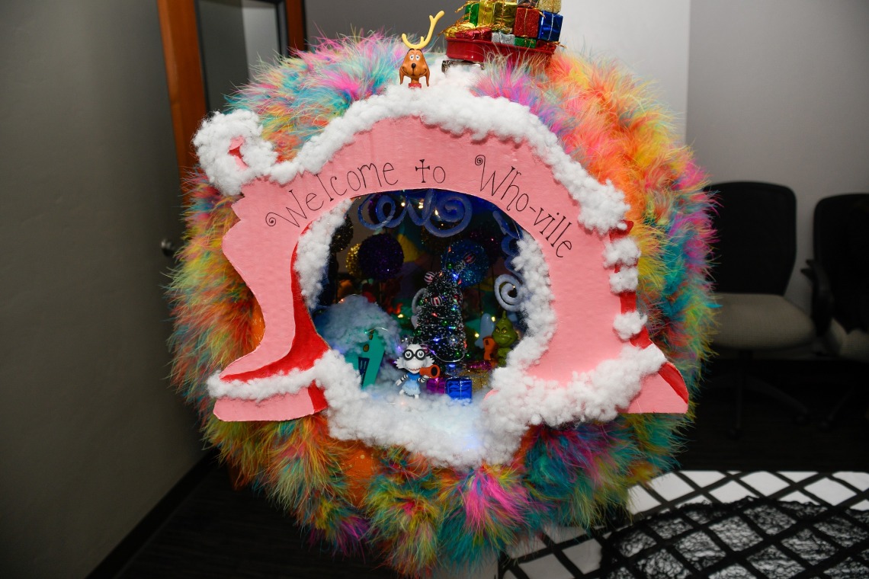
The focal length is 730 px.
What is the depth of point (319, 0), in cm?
178.6
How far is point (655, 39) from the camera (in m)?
1.363
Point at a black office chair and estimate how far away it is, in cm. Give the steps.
Location: (757, 282)
Edges: (738, 436), (751, 181)
Apparent size = sqrt((751 - 738)^2 + (436 - 181)^2) = 255 px
Physical size ≈ 80.8 cm
Distance = focal length * physical size / apparent size = 730 * 80.8 / 255 = 231.3 cm
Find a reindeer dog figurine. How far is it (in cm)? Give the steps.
Location: (417, 57)
Edges: (409, 86), (440, 11)
Apparent size = sqrt((440 - 409)^2 + (86 - 11)^2) = 81 px
Physical size ≈ 10.7 cm
Distance = focal length * physical size / apparent size = 730 * 10.7 / 81 = 96.4 cm
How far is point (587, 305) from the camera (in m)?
0.958
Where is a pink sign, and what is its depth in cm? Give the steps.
Location: (451, 173)
Edges: (225, 242), (610, 270)
Apparent size = sqrt((610 - 225)^2 + (270 - 242)^2) = 386 px
Physical size ≈ 51.2 cm
Distance = focal length * physical size / apparent size = 730 * 51.2 / 386 = 96.8 cm
